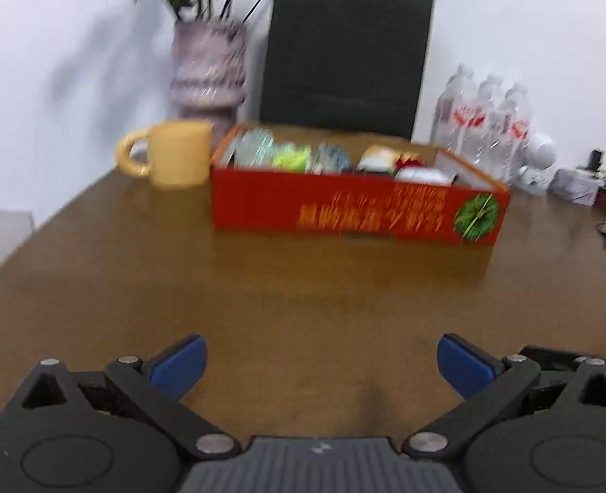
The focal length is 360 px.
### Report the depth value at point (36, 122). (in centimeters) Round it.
61 centimeters.

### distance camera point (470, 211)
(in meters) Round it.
Depth: 0.36 meters.

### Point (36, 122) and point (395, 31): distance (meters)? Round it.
Around 0.75 meters.

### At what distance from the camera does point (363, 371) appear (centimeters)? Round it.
Approximately 21 centimeters.

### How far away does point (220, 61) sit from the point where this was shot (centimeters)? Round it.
Its depth is about 49 centimeters.

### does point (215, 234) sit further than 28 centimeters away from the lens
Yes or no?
Yes

